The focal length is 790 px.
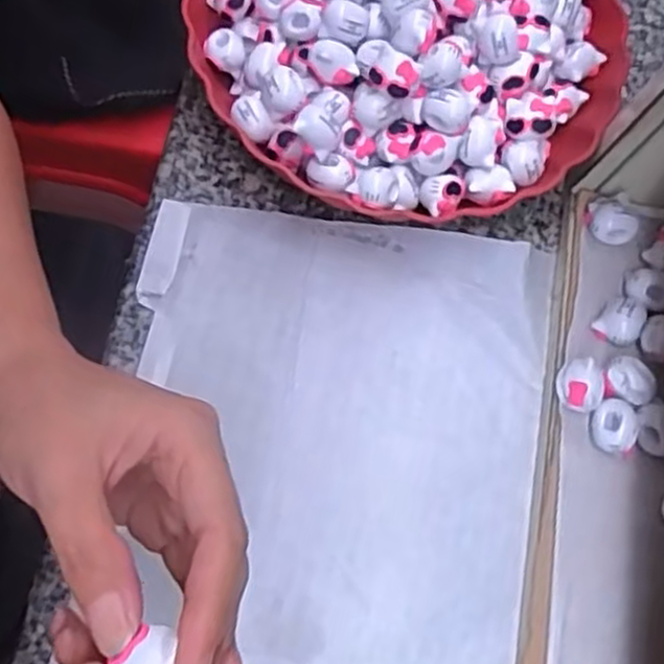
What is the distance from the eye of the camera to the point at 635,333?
1.356ft

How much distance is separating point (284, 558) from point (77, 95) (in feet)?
1.730

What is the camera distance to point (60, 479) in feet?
0.755

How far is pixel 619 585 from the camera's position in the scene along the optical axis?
0.388 meters

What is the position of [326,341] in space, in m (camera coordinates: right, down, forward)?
(-0.003, 0.004, 0.413)

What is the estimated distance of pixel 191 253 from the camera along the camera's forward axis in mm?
419

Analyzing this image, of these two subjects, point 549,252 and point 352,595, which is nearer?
point 352,595

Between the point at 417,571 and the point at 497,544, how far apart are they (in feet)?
0.140

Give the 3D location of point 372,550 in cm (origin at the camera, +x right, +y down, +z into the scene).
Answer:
(1.9, 10.4, 38.9)

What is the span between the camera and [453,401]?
0.419 m

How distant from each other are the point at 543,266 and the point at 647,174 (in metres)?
0.073

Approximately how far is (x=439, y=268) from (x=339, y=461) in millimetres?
117

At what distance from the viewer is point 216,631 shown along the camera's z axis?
21.4 cm

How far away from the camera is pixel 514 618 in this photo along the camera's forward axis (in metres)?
0.388

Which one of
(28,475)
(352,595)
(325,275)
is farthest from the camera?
(325,275)

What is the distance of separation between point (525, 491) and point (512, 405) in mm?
44

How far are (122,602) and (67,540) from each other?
0.023 meters

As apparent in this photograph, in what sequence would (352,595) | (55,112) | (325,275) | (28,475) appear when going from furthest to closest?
(55,112)
(325,275)
(352,595)
(28,475)

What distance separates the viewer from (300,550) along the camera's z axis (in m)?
0.386

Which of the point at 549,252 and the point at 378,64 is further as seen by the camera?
the point at 549,252

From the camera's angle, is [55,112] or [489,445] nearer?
[489,445]

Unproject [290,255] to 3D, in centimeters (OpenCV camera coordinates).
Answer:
(-2.3, -4.1, 42.2)

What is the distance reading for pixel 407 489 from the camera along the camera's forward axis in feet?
1.314
